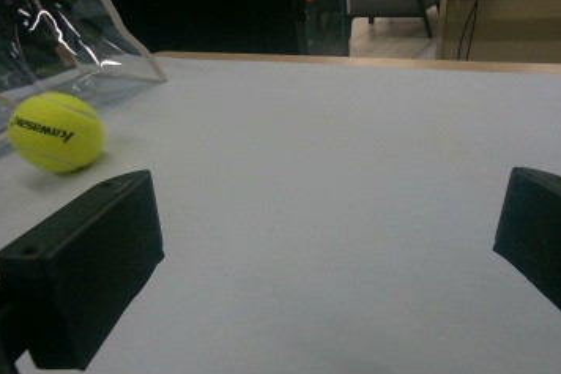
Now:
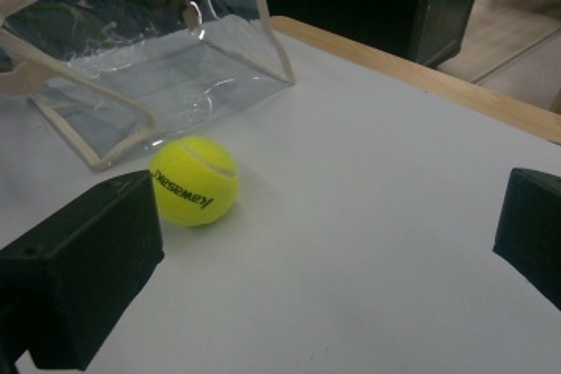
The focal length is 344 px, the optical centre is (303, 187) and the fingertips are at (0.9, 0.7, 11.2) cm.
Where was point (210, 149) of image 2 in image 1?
[64, 98]
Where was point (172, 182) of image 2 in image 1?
[30, 121]
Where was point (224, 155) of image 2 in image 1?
[79, 102]
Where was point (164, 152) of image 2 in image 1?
[21, 104]
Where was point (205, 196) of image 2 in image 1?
[65, 130]
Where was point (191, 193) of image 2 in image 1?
[50, 127]
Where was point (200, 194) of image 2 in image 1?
[60, 128]
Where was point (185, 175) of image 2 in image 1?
[41, 114]
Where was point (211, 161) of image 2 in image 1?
[66, 103]
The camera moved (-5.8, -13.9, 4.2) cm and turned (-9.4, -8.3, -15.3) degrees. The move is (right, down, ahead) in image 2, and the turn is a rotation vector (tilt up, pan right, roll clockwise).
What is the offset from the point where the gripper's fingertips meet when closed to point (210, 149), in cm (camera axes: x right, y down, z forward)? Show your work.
Match in image 1: (64, 98)
Lens distortion: small
Corrected for the turn = (64, 98) rotated by (9.4, 8.3, 15.3) degrees = (155, -9)
Shift in y = -9 - 149 = -158 px
Pixels from centre = -9 - 187 = -196 px
Depth = (focal length × move down - pixels from centre × move ahead) / shift = (344 × (-13.9) - (-196) × 4.2) / (-158) = (-4781.6 - (-823.2)) / (-158) = -3958.4 / (-158) = 25.1 cm
Right of the camera = (x - centre x) × depth / focal length = (210 - 303) × 25.1 / 344 = -6.8 cm
Down from the camera = (y - centre y) × depth / focal length = (149 - 187) × 25.1 / 344 = -2.8 cm
Offset = (right, down, depth) - fingertips = (-6.8, -2.8, 25.1) - (0.9, 0.7, 11.2) = (-7.7, -3.5, 13.9) cm
Would the fingertips close on that exact spot? no
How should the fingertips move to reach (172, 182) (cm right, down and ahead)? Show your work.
Match in image 1: (30, 121)
Lens distortion: small
Corrected for the turn = (30, 121) rotated by (9.4, 8.3, 15.3) degrees = (122, 7)
Shift in y = 7 - 182 = -175 px
Pixels from centre = 7 - 187 = -180 px
Depth = (focal length × move down - pixels from centre × move ahead) / shift = (344 × (-13.9) - (-180) × 4.2) / (-175) = (-4781.6 - (-756)) / (-175) = -4025.6 / (-175) = 23.0 cm
Right of the camera = (x - centre x) × depth / focal length = (172 - 303) × 23.0 / 344 = -8.8 cm
Down from the camera = (y - centre y) × depth / focal length = (182 - 187) × 23.0 / 344 = -0.3 cm
Offset = (right, down, depth) - fingertips = (-8.8, -0.3, 23.0) - (0.9, 0.7, 11.2) = (-9.7, -1.0, 11.8) cm
Would the fingertips close on that exact spot? no
